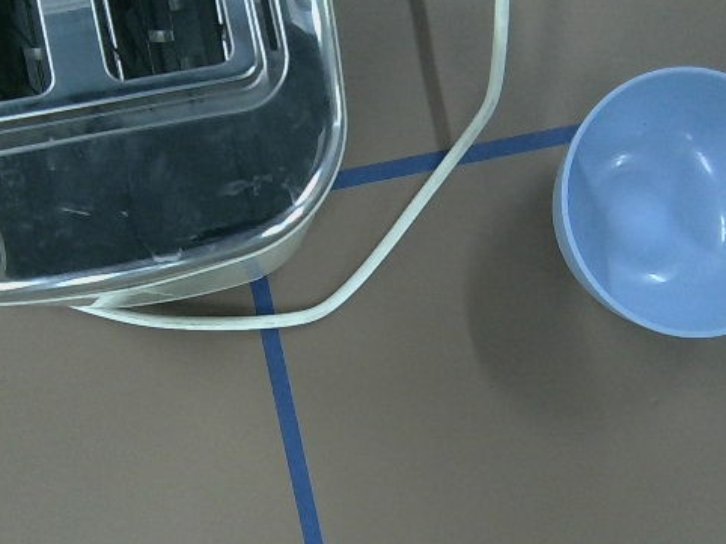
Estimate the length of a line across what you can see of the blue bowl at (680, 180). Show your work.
Real span ≈ 13.4 cm
Edges: (677, 68), (677, 335)
Apparent span = 335 - 68 = 267 px
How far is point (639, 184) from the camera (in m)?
0.400
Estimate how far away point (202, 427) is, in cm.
38.0
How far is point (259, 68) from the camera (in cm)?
20.7
